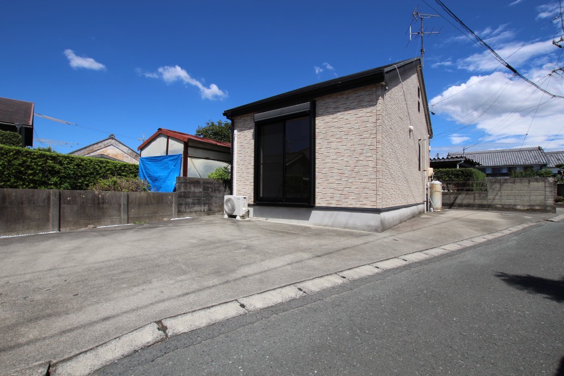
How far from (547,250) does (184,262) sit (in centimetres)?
708

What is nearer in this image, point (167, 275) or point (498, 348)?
point (498, 348)

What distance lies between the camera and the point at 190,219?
9.55m

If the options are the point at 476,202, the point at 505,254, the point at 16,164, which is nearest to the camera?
the point at 505,254

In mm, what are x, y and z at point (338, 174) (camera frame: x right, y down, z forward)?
(1691, -404, 8078)

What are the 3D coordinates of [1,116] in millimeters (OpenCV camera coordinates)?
(-16260, -4118, 15695)

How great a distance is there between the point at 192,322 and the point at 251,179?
25.2ft

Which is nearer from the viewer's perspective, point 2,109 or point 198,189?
point 198,189

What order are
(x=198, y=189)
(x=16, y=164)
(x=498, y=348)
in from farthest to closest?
(x=198, y=189) → (x=16, y=164) → (x=498, y=348)

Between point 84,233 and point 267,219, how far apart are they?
5263 mm

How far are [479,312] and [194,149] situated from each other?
11.7m

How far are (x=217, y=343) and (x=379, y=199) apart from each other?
6.12 metres

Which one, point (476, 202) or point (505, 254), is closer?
point (505, 254)

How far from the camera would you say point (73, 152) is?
2759 centimetres

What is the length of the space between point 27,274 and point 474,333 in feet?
17.9

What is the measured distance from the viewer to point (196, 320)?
2.61 meters

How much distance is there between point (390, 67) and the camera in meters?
8.12

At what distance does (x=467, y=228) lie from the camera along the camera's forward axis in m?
8.12

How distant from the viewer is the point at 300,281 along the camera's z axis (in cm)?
368

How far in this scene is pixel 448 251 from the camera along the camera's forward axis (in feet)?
18.1

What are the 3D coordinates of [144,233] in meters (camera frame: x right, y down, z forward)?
(-3.53, 1.16, 6.94)

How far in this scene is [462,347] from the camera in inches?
86.5

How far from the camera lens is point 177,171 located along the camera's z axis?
439 inches
